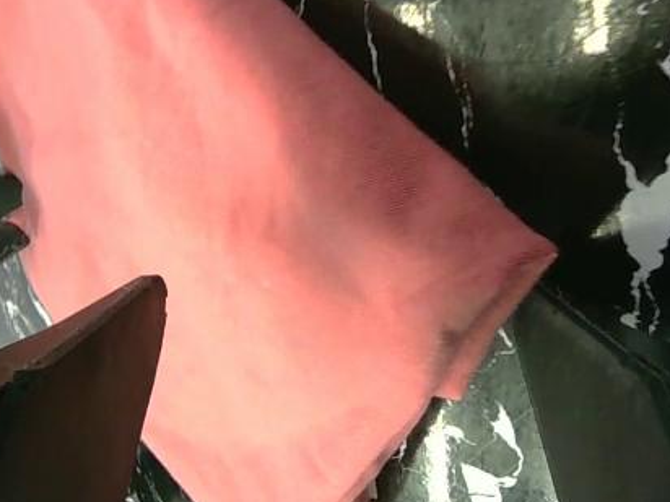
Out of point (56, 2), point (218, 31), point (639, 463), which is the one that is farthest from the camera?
point (56, 2)

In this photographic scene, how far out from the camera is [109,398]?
0.12 metres

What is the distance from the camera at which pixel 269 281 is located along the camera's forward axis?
175mm

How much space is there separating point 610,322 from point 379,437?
77 millimetres

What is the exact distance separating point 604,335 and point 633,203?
34 millimetres

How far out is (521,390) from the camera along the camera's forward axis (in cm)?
16.7

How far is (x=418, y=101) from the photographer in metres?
0.15

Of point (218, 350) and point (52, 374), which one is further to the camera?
point (218, 350)

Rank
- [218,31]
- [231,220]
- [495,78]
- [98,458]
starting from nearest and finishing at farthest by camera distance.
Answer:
[98,458] < [495,78] < [218,31] < [231,220]

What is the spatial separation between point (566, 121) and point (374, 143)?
0.133ft

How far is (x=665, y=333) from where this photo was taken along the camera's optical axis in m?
0.13

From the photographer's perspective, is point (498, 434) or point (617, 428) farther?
point (498, 434)

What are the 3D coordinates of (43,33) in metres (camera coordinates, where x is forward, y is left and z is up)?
(0.228, 0.107, 0.080)

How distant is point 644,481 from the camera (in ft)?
0.29

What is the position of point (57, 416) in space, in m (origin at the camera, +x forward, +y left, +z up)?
(0.096, 0.041, -0.024)

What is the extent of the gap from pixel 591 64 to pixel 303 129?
2.49 inches

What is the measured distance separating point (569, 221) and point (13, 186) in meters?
0.30

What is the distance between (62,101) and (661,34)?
0.687 ft

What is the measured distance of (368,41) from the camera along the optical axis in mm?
153

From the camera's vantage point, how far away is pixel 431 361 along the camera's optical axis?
5.58 inches

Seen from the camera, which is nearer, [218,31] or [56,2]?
[218,31]

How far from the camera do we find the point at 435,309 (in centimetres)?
13.5

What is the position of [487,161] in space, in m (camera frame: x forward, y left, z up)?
(0.144, -0.035, 0.021)
